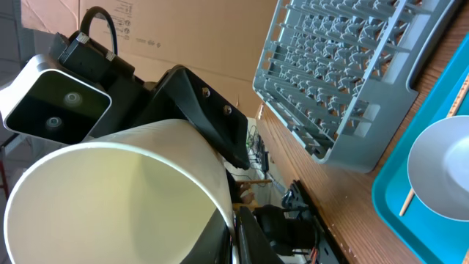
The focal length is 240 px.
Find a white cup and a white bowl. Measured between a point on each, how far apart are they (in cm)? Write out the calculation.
White cup: pixel (114, 202), depth ≈ 11.6 cm
White bowl: pixel (438, 155), depth ≈ 32.1 cm
Offset across the image ≈ 33.9 cm
Depth offset = 32.1 − 11.6 = 20.5 cm
Distance = √(offset across the image² + depth offset²) = √(33.9² + 20.5²) = 39.6 cm
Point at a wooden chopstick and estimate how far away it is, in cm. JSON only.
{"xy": [463, 91], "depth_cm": 31.7}
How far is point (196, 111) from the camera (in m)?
0.148
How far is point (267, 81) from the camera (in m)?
0.798
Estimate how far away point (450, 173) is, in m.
0.315
